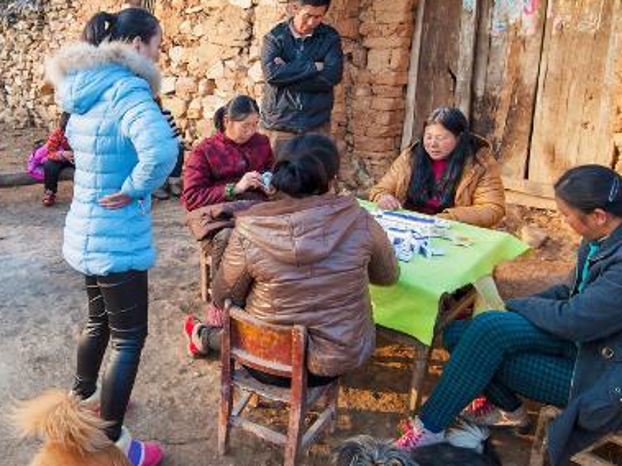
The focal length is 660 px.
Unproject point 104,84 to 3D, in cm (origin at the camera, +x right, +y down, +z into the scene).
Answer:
(-76, -54, 241)

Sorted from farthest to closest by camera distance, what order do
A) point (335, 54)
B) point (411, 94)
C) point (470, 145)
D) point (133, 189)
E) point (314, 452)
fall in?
point (411, 94) → point (335, 54) → point (470, 145) → point (314, 452) → point (133, 189)

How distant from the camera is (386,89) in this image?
6.97 metres

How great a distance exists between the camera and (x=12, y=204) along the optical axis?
288 inches

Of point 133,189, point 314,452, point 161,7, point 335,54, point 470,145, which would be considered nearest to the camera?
point 133,189

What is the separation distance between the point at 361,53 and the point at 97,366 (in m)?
5.20

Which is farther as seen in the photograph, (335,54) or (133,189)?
(335,54)

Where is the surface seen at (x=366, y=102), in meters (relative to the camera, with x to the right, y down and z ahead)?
(0.61, -1.43, 7.14)

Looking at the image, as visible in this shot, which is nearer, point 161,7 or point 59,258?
point 59,258

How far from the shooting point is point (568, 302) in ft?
8.24

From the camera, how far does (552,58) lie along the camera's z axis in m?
5.96

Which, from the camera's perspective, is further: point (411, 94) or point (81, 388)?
point (411, 94)

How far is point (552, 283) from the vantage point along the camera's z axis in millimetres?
5099

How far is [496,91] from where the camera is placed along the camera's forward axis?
21.0 ft

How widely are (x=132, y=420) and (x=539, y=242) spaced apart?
395 cm

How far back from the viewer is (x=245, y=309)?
2685mm

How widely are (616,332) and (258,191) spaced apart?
84.0 inches

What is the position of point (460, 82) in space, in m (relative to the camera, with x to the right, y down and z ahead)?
(1.52, -1.53, 6.62)

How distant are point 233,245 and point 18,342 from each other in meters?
2.11

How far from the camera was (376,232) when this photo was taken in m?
2.58

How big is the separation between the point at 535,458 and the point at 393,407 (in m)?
0.77

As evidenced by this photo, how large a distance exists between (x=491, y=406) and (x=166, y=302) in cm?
240

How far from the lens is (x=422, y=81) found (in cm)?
691
